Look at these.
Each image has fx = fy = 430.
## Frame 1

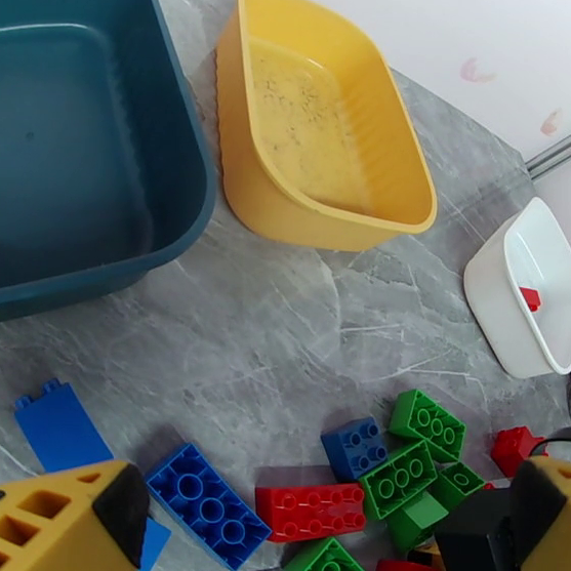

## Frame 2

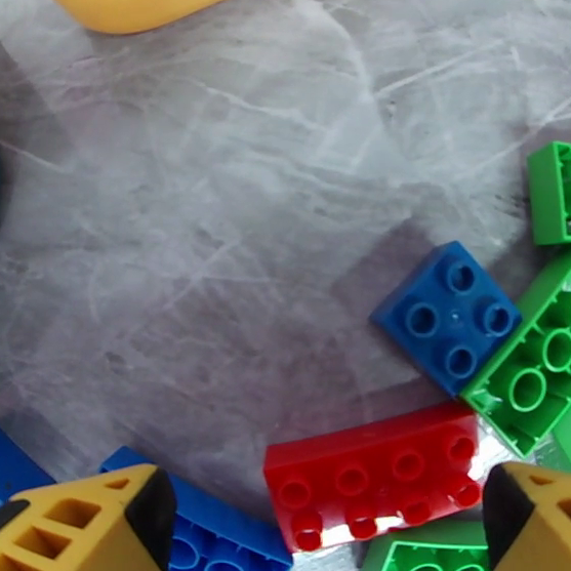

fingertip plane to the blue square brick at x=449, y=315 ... 4.0 centimeters.
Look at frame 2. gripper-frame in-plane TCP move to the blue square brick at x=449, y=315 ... Right: 3.0 centimeters, up: 2.2 centimeters.
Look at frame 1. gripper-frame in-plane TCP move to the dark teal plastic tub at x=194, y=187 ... Left: 7.0 centimeters, up: 3.0 centimeters.
